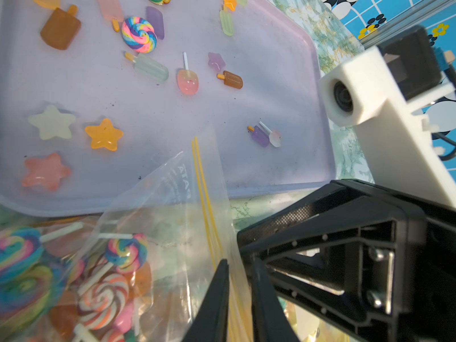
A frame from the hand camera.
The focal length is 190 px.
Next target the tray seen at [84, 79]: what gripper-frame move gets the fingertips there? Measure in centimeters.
My fingers reach the tray once I move 11.3 cm to the left, 7.5 cm up and 9.0 cm forward.
